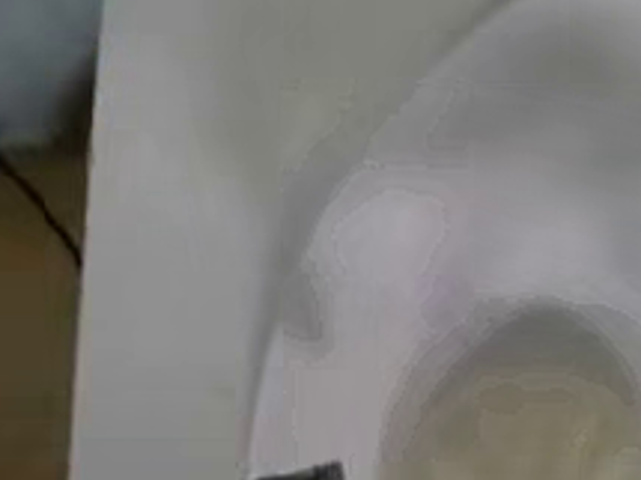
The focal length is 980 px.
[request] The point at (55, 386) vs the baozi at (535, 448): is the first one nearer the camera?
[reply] No
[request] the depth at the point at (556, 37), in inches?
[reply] It's about 10.4 inches away.
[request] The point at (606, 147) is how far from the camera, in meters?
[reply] The depth is 0.271 meters.
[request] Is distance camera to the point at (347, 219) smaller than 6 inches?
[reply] No
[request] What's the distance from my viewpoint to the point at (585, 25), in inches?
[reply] About 10.4 inches.
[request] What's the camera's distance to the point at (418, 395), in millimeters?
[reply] Close to 277 millimeters.
